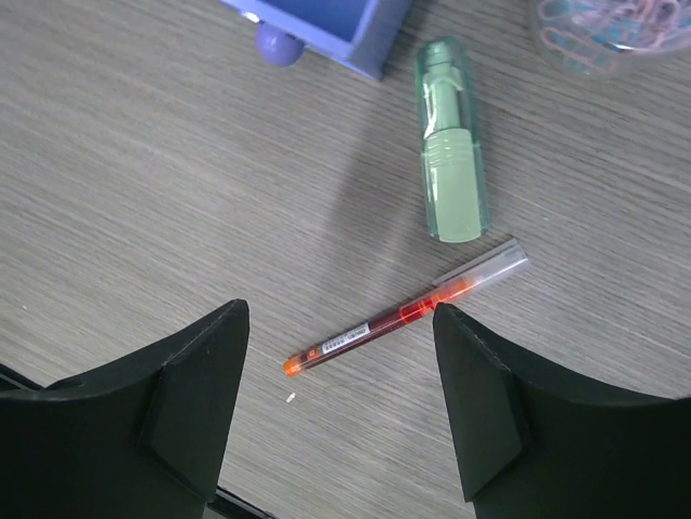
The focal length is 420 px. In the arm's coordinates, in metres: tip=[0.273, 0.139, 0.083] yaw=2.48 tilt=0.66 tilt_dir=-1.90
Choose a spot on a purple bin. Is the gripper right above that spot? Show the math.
Purple bin: pixel (353, 43)
Going straight down, the gripper lands at: (374, 260)
Error right in the picture ≈ 0.005 m (measured in the arm's xy plane; from this camera angle, the point appears left of the landing spot)
Error up in the picture ≈ 0.084 m
Picture right, in the arm's axes = (cos(yaw), sin(yaw)) = (cos(2.48), sin(2.48)) = (-0.789, 0.614)
Picture up, in the arm's axes = (-sin(yaw), cos(yaw)) = (-0.614, -0.789)
Move = error right * picture right + error up * picture up = 0.005 * (-0.789, 0.614) + 0.084 * (-0.614, -0.789) = (-0.056, -0.063) m
New position = tip + move = (0.273, 0.139) + (-0.056, -0.063) = (0.217, 0.076) m
Distance to move = sqrt((-0.056)^2 + (-0.063)^2) = 0.084 m
Lined up (within 0.02 m)? 0.084 >= 0.02, so no
